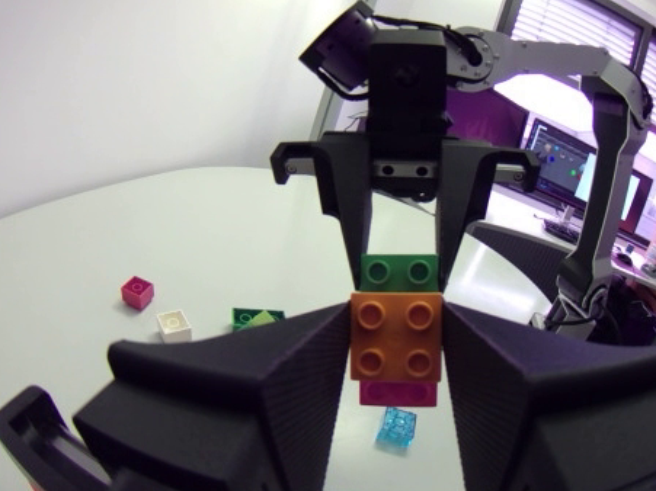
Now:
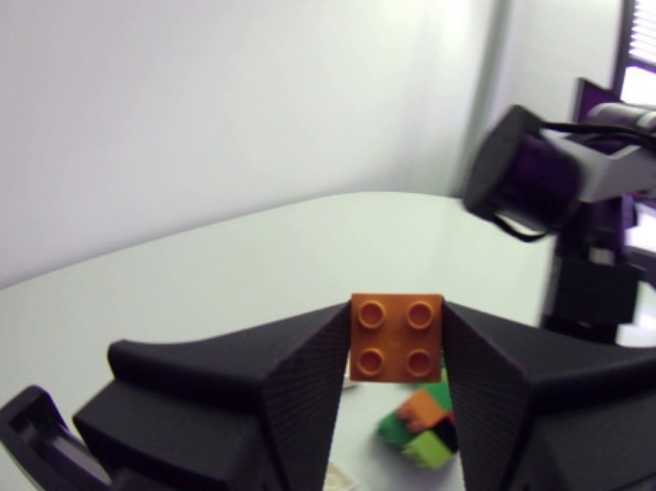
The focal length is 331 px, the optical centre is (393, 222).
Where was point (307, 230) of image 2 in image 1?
[154, 204]
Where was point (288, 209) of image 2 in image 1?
[139, 185]
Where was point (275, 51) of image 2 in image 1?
[140, 24]
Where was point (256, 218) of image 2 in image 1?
[109, 194]
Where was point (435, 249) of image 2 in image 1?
[276, 222]
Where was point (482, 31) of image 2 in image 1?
hidden
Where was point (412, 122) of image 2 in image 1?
[268, 101]
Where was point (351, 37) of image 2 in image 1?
[215, 13]
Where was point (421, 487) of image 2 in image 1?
hidden
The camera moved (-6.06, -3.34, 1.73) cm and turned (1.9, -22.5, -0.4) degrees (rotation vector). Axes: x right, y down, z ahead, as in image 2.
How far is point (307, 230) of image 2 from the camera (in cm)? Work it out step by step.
Same point in image 1: (154, 204)
Lens distortion: too large to triangulate
Depth ≈ 65.5 cm
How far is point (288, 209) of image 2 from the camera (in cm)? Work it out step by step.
Same point in image 1: (139, 185)
Lens distortion: too large to triangulate
Depth ≈ 72.8 cm
